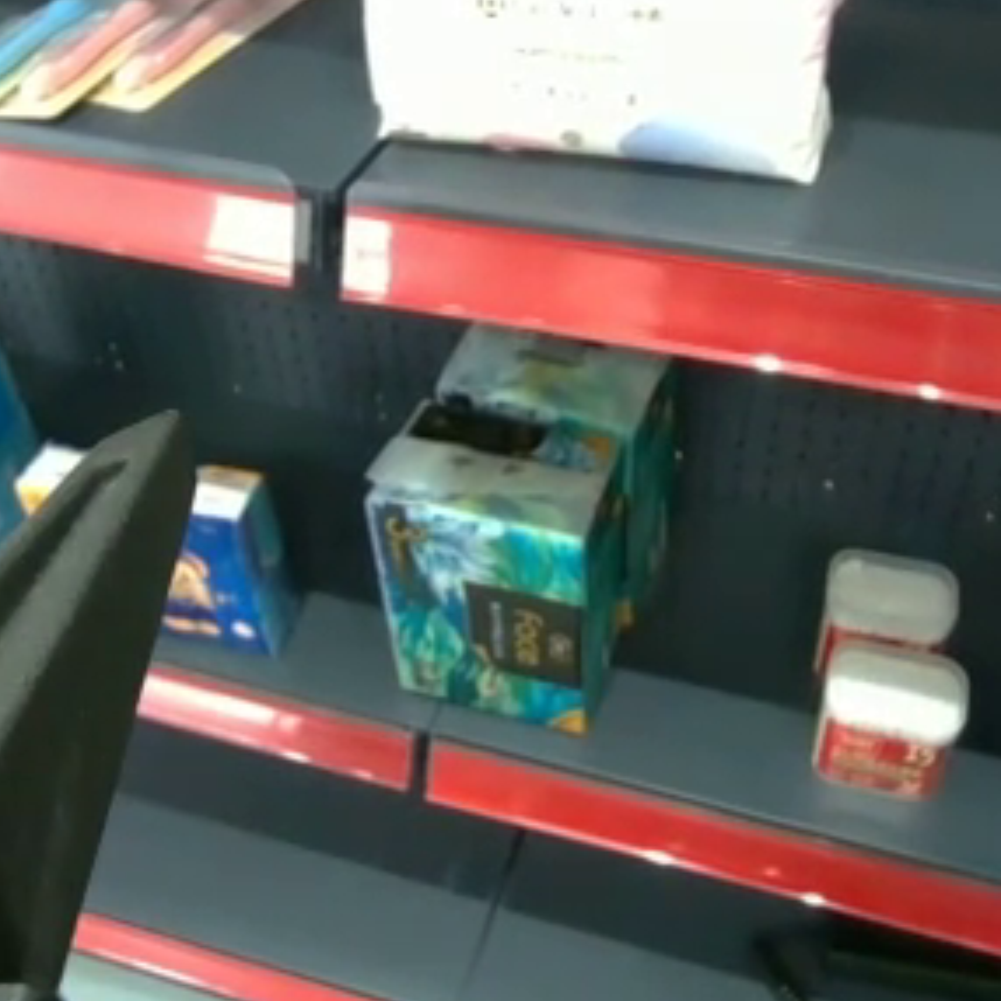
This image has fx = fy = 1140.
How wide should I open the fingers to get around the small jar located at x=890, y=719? roughly 7.9 centimetres
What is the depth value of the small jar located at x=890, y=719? roughly 67.5 centimetres
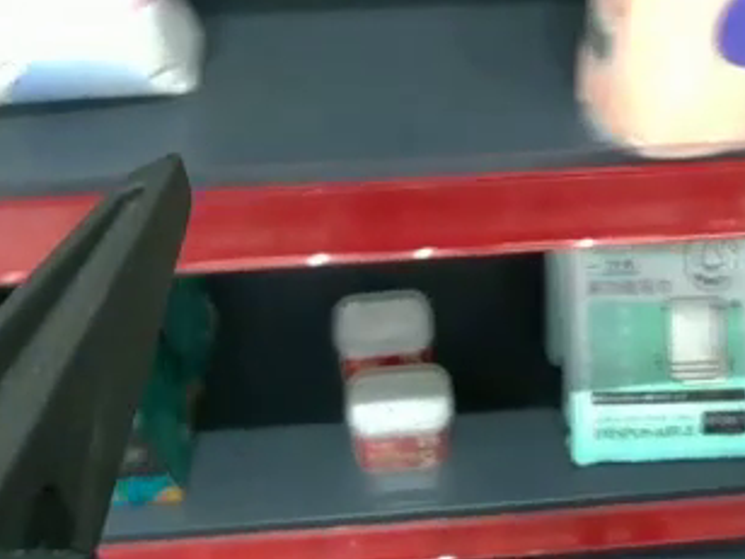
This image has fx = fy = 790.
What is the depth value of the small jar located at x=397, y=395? roughly 63.3 centimetres
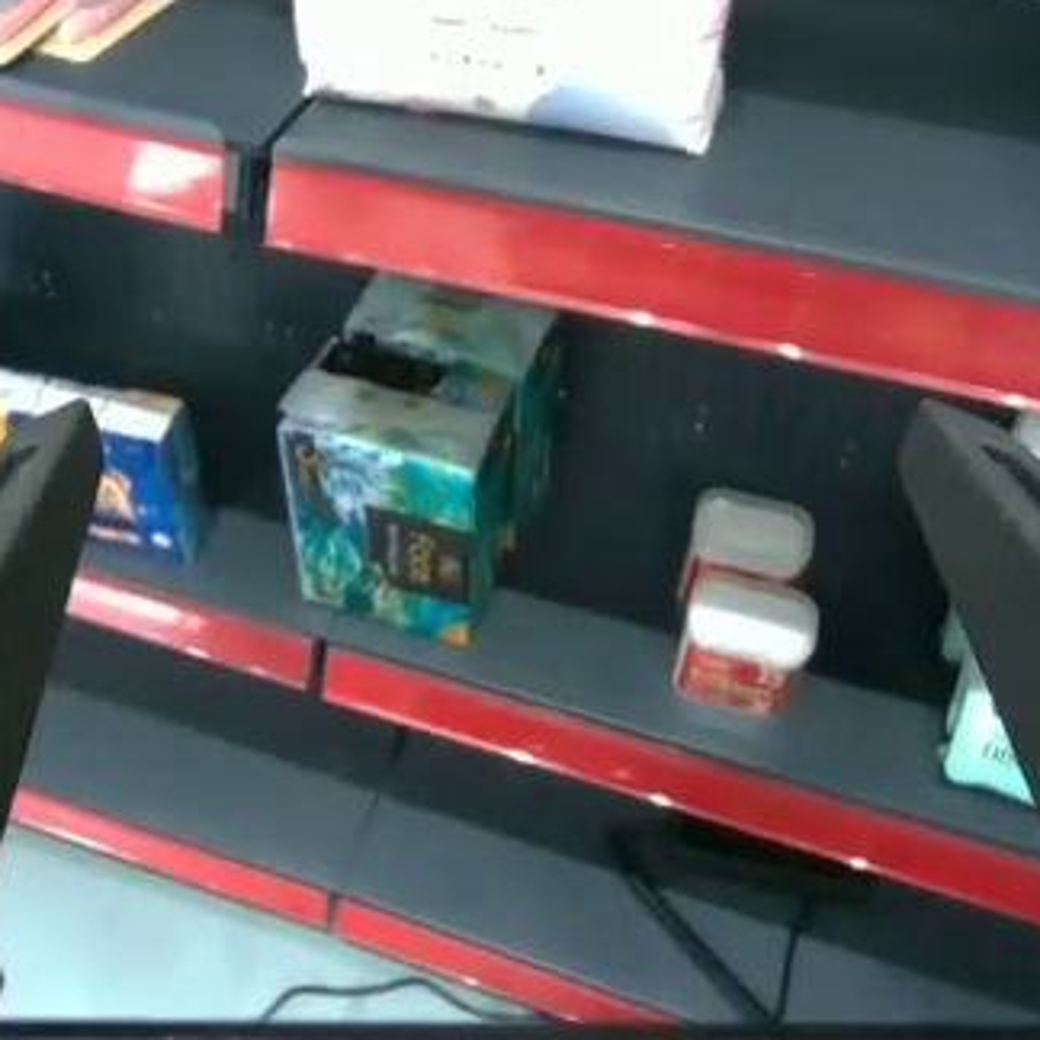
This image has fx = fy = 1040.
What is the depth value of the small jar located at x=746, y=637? roughly 68.3 centimetres
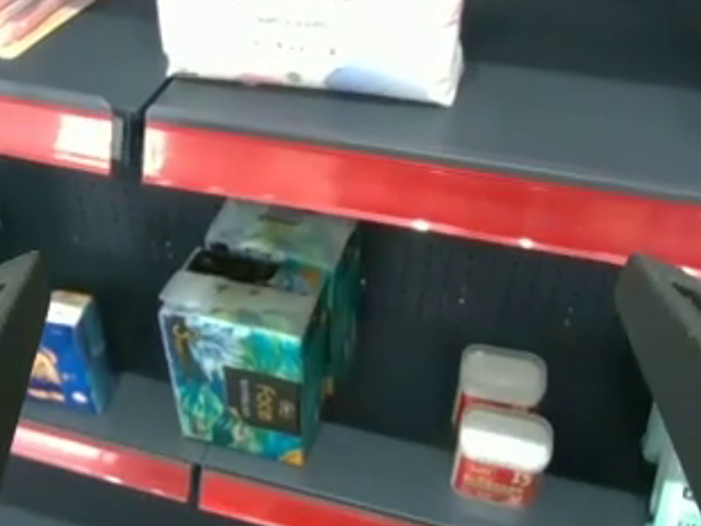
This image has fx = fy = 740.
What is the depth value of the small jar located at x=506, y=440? roughly 67.3 centimetres
